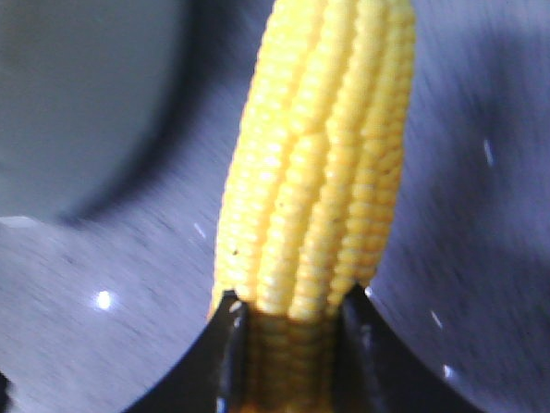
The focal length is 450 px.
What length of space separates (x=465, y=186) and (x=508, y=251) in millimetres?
29

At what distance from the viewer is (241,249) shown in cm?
10.0

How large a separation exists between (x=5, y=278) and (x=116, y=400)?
129 millimetres

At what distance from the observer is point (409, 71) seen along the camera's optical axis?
0.102m

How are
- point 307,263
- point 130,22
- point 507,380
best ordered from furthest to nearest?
point 130,22 → point 507,380 → point 307,263

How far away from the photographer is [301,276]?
0.098 m

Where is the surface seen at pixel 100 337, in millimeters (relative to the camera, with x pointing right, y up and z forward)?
(-102, -76, 270)

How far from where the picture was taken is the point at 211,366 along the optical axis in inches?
3.15

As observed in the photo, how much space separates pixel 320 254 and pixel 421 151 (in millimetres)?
108

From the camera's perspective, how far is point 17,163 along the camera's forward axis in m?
0.202

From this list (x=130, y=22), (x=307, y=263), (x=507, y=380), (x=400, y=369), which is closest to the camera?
(x=400, y=369)

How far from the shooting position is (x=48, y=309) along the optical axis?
0.964ft

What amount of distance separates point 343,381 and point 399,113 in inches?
2.27

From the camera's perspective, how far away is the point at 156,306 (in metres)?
0.251

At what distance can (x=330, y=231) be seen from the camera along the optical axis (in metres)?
0.096

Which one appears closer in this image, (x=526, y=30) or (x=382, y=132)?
(x=382, y=132)

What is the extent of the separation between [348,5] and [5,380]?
330 millimetres

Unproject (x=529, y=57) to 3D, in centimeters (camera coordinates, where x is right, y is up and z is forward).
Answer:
(9.6, 5.6, 16.9)

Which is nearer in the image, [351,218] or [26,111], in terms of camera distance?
[351,218]

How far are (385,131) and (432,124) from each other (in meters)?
0.097

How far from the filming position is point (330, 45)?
0.095m

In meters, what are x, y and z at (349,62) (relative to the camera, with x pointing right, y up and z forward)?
(0.016, 0.030, 0.095)

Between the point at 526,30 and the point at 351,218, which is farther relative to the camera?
the point at 526,30
